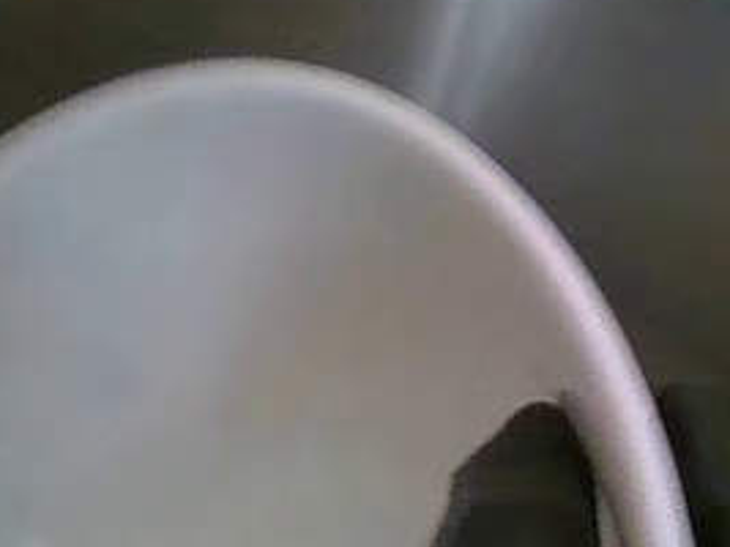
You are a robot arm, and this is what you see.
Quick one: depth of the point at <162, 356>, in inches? 6 in.
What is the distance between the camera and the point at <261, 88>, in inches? 5 in.
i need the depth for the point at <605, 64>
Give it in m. 0.34 m.
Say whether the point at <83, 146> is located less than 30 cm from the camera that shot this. Yes.
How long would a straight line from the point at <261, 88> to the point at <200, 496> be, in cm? 6 cm.
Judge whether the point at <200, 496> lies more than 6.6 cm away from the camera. Yes.
